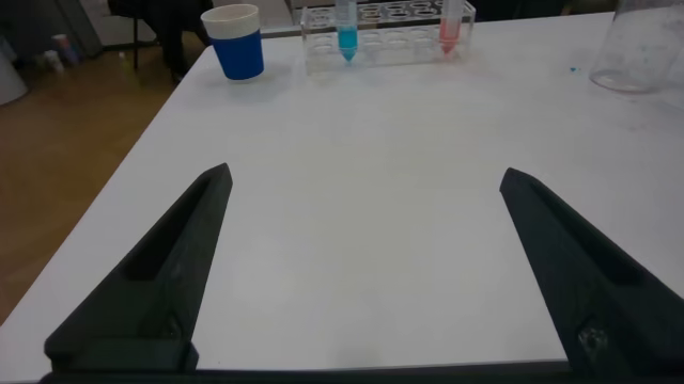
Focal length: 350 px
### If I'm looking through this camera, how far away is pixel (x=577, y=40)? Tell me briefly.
Somewhere near 53.3 centimetres.

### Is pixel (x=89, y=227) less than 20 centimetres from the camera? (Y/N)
N

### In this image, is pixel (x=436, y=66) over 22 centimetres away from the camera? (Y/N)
Y

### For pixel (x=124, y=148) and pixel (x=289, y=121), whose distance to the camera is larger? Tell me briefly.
Pixel (x=124, y=148) lies farther out.

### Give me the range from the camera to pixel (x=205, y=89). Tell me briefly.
It's about 49.8 centimetres away.

